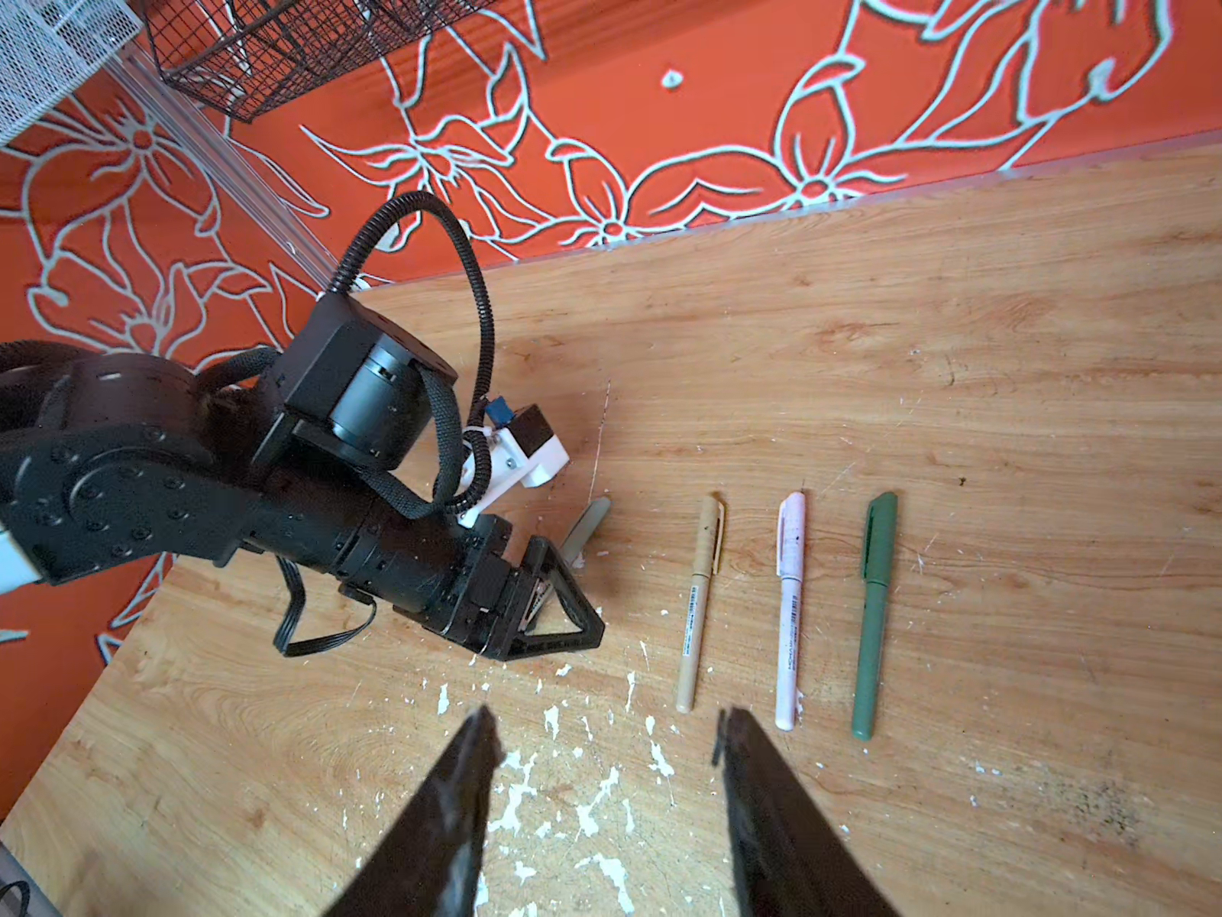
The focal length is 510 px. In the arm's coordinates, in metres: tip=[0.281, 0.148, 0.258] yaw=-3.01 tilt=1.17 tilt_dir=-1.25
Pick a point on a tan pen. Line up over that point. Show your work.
Tan pen: pixel (709, 529)
Going straight down, the gripper lands at: (792, 822)
Gap right in the picture ≈ -0.020 m
Gap up in the picture ≈ 0.162 m
Picture right, in the arm's axes = (cos(yaw), sin(yaw)) = (cos(-3.01), sin(-3.01)) = (-0.991, -0.131)
Picture up, in the arm's axes = (-sin(yaw), cos(yaw)) = (0.131, -0.991)
Move = gap right * picture right + gap up * picture up = -0.020 * (-0.991, -0.131) + 0.162 * (0.131, -0.991) = (0.041, -0.158) m
Goal = tip + move = (0.281, 0.148) + (0.041, -0.158) = (0.322, -0.010) m
Distance to move = sqrt(0.041^2 + (-0.158)^2) = 0.163 m
Lined up already (within 0.02 m)? 0.163 >= 0.02, so no
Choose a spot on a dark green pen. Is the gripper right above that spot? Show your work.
Dark green pen: pixel (887, 504)
Going straight down, the gripper lands at: (792, 822)
Gap right in the picture ≈ 0.095 m
Gap up in the picture ≈ 0.152 m
Picture right, in the arm's axes = (cos(yaw), sin(yaw)) = (cos(-3.01), sin(-3.01)) = (-0.991, -0.131)
Picture up, in the arm's axes = (-sin(yaw), cos(yaw)) = (0.131, -0.991)
Move = gap right * picture right + gap up * picture up = 0.095 * (-0.991, -0.131) + 0.152 * (0.131, -0.991) = (-0.074, -0.163) m
Goal = tip + move = (0.281, 0.148) + (-0.074, -0.163) = (0.207, -0.015) m
Distance to move = sqrt((-0.074)^2 + (-0.163)^2) = 0.179 m
Lined up (within 0.02 m)? 0.179 >= 0.02, so no
